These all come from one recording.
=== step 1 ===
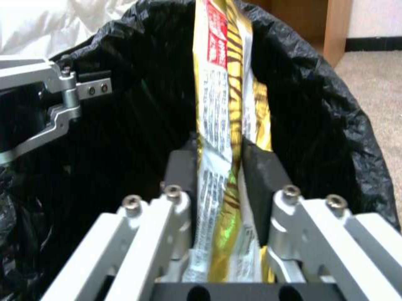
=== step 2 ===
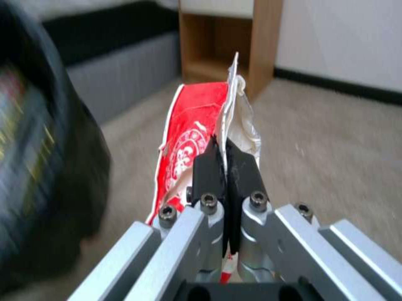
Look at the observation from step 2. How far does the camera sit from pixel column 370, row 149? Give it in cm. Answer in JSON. {"estimate_cm": 68.7}
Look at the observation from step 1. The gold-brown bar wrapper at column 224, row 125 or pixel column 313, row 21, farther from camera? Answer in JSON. {"estimate": "pixel column 313, row 21"}
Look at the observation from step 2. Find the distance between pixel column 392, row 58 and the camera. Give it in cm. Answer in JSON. {"estimate_cm": 82.6}
